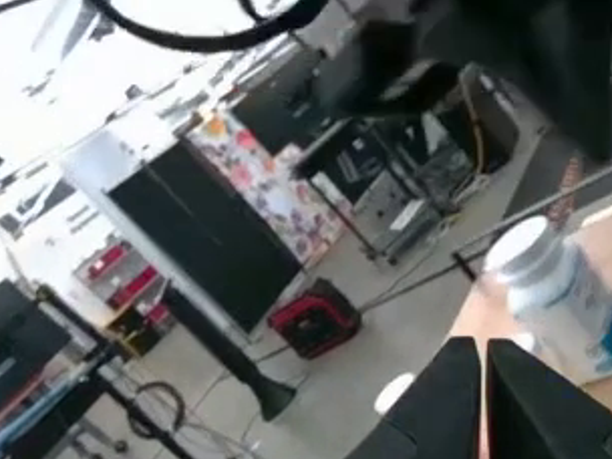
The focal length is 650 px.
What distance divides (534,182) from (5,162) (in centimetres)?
311.7

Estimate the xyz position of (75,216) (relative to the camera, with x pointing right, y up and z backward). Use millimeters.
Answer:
(-1405, 76, -4386)

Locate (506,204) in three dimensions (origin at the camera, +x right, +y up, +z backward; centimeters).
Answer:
(118.7, 15.1, -373.0)

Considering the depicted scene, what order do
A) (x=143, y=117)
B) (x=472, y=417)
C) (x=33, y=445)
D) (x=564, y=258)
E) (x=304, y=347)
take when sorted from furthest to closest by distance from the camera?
(x=143, y=117)
(x=304, y=347)
(x=33, y=445)
(x=564, y=258)
(x=472, y=417)

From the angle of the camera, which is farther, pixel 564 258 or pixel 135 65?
pixel 135 65

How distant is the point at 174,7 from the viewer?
451.8 cm

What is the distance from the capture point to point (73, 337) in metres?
3.33

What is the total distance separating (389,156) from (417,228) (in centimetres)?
53.3

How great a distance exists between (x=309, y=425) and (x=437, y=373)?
3476 mm

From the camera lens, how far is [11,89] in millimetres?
4285

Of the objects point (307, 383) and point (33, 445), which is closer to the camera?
point (33, 445)

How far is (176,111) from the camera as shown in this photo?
15.245ft

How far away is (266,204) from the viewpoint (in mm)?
4743

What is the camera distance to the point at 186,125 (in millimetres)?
4656

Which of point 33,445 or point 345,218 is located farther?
point 345,218

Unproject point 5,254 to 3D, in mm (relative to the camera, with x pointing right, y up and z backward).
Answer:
(-1722, -154, -4159)

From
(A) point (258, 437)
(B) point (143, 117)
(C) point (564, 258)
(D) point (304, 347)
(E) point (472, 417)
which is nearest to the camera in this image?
(E) point (472, 417)

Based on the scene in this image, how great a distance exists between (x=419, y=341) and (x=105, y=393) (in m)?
1.56

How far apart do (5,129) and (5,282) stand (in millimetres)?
1376

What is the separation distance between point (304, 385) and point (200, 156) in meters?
1.78

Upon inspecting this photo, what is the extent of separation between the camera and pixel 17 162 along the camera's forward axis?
4.24m

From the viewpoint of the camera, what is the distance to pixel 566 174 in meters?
3.37

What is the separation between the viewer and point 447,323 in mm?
3099
